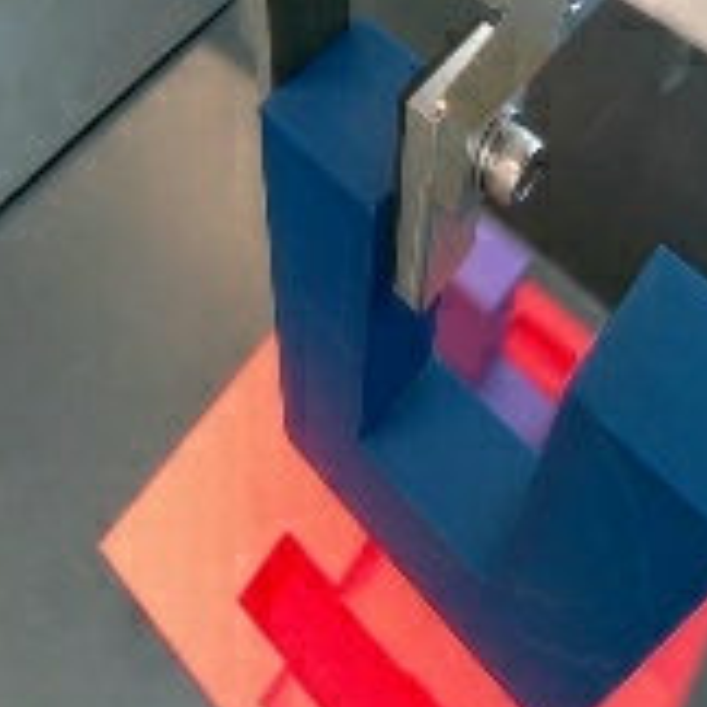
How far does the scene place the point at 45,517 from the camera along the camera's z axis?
0.378 m

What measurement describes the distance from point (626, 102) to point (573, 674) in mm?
282

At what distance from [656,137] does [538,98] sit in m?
0.071

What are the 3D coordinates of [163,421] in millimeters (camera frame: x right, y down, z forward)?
(-113, 30, 402)

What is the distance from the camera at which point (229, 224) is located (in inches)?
18.08

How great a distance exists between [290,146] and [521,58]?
4.7cm

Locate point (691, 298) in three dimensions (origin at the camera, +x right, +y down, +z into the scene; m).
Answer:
(0.057, -0.007, 0.116)

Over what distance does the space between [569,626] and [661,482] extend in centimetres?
5.3

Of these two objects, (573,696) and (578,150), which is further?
(578,150)

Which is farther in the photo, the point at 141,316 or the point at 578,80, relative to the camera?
the point at 141,316

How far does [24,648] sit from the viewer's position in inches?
13.77

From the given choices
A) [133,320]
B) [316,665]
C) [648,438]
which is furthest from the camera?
[133,320]

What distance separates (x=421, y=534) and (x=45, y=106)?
0.406 meters

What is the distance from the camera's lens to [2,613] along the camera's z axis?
0.356m

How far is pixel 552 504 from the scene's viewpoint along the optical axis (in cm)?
13.0

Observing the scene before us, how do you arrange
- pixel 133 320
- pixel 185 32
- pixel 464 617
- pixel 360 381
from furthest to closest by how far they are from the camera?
pixel 185 32
pixel 133 320
pixel 464 617
pixel 360 381

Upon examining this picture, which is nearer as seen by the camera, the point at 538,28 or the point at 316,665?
the point at 538,28

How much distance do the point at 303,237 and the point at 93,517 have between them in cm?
28.0

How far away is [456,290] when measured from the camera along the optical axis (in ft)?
1.044

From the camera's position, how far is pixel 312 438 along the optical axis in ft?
0.671

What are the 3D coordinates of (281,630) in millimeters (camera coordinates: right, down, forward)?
(-35, 101, 332)

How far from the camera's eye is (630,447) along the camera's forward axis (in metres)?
0.106

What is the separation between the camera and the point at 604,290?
43.2 cm
